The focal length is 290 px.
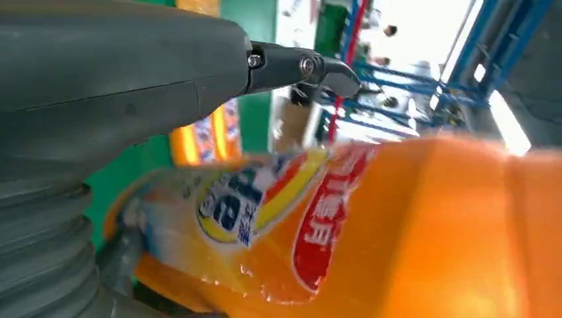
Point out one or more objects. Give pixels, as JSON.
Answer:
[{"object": "bottle", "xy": [397, 232]}]

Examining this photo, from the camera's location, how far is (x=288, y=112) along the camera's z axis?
41.91 inches

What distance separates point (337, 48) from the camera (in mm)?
2228
